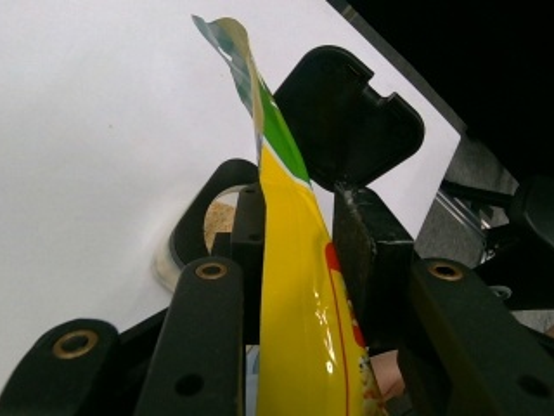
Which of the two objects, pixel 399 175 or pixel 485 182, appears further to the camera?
pixel 485 182

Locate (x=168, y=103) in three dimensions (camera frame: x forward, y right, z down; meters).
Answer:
(0.300, -0.087, -0.084)

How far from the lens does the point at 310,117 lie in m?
0.198

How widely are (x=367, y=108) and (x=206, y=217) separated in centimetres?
10.0

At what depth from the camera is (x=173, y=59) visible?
1.030 ft

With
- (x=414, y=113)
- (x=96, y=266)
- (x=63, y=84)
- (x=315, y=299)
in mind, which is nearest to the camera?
(x=315, y=299)

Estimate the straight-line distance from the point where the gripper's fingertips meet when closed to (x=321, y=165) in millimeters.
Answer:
112

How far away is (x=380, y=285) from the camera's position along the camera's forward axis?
0.262 feet

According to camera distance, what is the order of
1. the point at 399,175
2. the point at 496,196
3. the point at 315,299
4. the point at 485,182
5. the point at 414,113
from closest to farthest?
the point at 315,299 < the point at 414,113 < the point at 399,175 < the point at 496,196 < the point at 485,182

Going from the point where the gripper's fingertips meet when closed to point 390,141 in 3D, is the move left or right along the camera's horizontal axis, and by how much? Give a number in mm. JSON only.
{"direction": "right", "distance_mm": 50}

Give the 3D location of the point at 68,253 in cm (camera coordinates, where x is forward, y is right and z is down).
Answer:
(23.8, -13.5, 3.0)

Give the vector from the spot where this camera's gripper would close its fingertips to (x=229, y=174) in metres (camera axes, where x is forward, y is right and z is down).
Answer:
(0.104, -0.034, -0.021)

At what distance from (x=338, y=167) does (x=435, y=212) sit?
1277mm

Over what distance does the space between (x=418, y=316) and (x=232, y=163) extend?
0.527 feet

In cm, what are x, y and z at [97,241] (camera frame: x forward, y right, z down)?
(24.8, -12.0, 2.3)

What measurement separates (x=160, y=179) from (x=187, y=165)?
25 millimetres

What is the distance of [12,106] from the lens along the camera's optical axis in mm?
247

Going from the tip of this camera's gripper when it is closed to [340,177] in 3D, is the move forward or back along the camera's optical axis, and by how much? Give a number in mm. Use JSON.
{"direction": "forward", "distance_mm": 108}

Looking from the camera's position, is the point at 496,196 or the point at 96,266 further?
the point at 496,196

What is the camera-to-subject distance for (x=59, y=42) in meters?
0.274

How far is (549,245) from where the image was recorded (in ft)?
1.165

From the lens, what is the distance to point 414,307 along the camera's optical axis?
0.075 m

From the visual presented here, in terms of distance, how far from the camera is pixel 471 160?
1.537 meters

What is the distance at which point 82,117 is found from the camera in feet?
0.875

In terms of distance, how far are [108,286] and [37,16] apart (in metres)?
0.207

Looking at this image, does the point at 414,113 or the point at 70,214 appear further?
the point at 70,214

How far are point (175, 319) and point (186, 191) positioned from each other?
233mm
